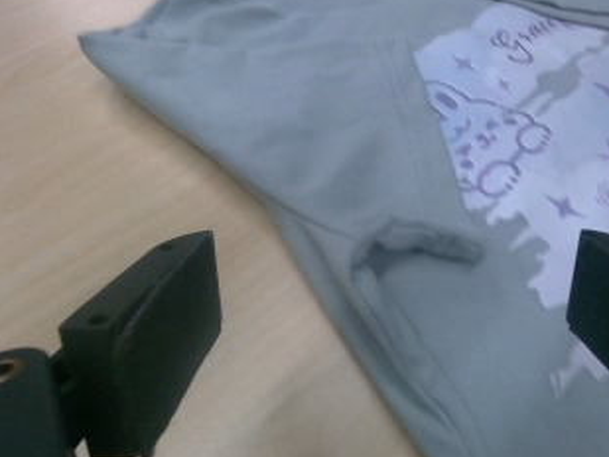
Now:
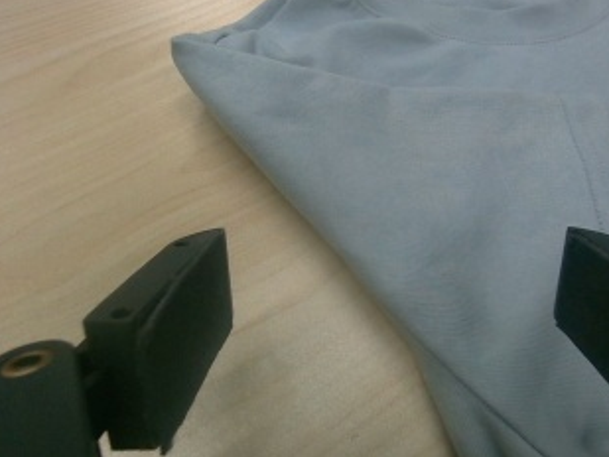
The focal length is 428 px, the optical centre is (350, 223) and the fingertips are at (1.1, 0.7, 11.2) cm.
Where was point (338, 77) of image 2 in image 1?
[207, 47]
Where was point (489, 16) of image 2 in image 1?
out of view
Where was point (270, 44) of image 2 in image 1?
[157, 33]
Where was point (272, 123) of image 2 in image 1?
[157, 80]
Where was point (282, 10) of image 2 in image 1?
[167, 10]
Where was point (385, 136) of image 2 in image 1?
[243, 81]
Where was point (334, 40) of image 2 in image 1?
[204, 23]
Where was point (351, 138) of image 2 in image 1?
[217, 84]
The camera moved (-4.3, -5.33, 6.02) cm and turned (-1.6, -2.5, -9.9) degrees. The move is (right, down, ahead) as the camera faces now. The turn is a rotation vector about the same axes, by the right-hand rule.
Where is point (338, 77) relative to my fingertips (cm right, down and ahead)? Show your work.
Same point in image 1: (207, 47)
Lens distortion: small
Corrected for the turn = (207, 47) rotated by (1.6, 2.5, 9.9) degrees = (259, 15)
Parallax in x = 259 - 338 = -79 px
Pixels from centre = 259 - 350 = -91 px
Depth = (focal length * move right - pixels from centre * move ahead) / parallax = (428 * (-4.3) - (-91) * 6.02) / (-79) = (-1840.4 - (-547.82)) / (-79) = -1292.58 / (-79) = 16.4 cm
Right of the camera = (x - centre x) * depth / focal length = (338 - 350) * 16.4 / 428 = -0.5 cm
Down from the camera = (y - centre y) * depth / focal length = (77 - 223) * 16.4 / 428 = -5.6 cm
From the fingertips = (right, down, depth) - fingertips = (-0.5, -5.6, 16.4) - (1.1, 0.7, 11.2) = (-1.6, -6.3, 5.2) cm
Is that point where the fingertips would close? no
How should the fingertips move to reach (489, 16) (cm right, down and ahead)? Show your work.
Same point in image 1: out of view, so can't triangulate
Depth by eye: about 19.3 cm
Right of the camera = (x - centre x) * depth / focal length = (489 - 350) * 19.3 / 428 = 6.3 cm
Down from the camera = (y - centre y) * depth / focal length = (16 - 223) * 19.3 / 428 = -9.3 cm
From the fingertips = (right, down, depth) - fingertips = (6.3, -9.3, 19.3) - (1.1, 0.7, 11.2) = (5.2, -10.0, 8.1) cm
Is that point where the fingertips would close? no
